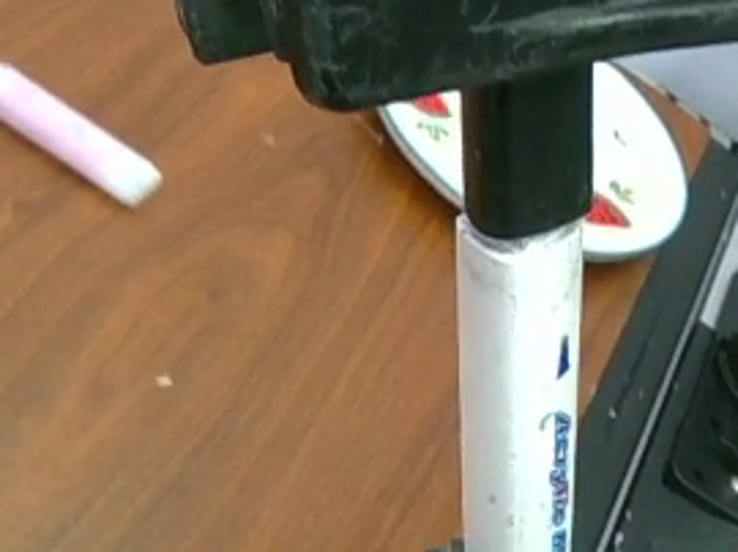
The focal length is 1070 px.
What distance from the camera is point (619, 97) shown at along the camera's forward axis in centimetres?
69.4

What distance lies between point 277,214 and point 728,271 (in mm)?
287

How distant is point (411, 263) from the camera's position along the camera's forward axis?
0.544 meters

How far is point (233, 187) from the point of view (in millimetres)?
533

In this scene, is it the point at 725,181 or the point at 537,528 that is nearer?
the point at 537,528

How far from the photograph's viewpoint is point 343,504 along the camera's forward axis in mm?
436

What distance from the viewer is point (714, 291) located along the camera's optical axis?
0.624 meters

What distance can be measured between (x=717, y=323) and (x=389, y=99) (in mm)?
559

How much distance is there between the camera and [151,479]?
41.5 centimetres

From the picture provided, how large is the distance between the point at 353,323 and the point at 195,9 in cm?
41.7

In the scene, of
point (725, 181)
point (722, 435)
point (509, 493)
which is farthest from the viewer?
point (725, 181)

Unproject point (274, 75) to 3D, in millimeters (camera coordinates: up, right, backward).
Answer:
(105, -47, -600)

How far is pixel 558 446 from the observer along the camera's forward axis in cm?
11.2

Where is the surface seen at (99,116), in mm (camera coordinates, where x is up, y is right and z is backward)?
(71, -120, -532)

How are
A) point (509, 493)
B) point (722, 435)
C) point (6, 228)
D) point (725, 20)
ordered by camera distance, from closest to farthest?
point (725, 20) → point (509, 493) → point (6, 228) → point (722, 435)

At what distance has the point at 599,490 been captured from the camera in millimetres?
489

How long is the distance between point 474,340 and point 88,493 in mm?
324

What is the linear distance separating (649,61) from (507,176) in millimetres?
751

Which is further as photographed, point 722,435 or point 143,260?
point 722,435

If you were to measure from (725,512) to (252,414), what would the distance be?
23.1 centimetres

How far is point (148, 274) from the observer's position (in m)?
0.479

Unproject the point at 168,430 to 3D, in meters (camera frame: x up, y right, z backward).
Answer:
(-0.061, -0.076, -0.431)
